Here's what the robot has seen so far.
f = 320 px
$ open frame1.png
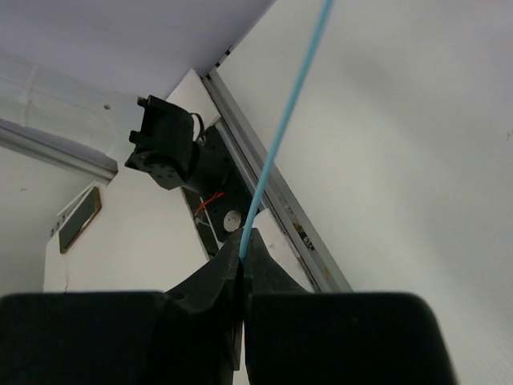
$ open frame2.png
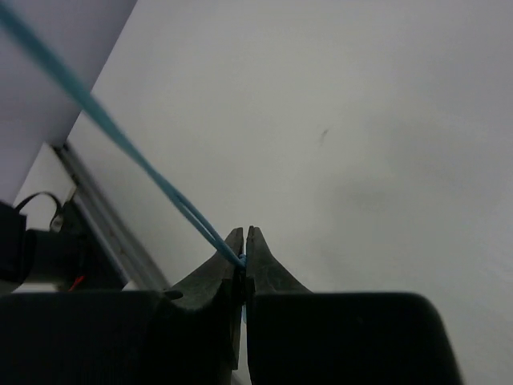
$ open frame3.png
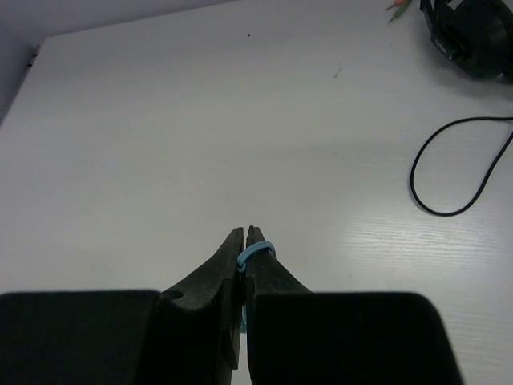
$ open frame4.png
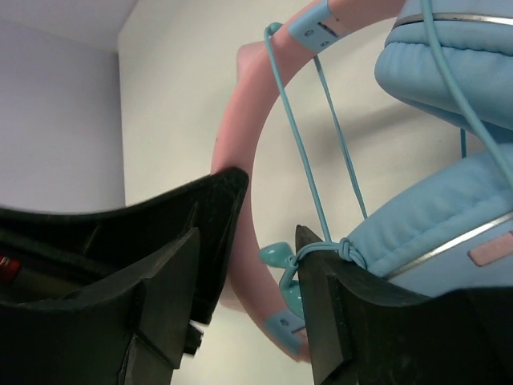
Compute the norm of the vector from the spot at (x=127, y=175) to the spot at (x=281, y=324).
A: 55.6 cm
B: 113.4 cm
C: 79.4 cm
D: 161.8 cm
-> A
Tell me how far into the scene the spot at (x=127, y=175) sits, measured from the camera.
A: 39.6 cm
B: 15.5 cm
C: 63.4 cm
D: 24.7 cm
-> C
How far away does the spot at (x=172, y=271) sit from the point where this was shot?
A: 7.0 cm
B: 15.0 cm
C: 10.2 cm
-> C
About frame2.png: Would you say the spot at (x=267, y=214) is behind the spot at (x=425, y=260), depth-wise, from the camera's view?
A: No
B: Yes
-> B
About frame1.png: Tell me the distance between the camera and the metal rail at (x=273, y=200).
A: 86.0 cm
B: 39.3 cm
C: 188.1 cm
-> B
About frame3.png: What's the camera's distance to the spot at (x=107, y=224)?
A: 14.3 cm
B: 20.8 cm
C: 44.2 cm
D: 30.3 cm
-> C
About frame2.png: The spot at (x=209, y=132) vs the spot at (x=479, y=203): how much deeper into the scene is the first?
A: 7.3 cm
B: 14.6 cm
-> B
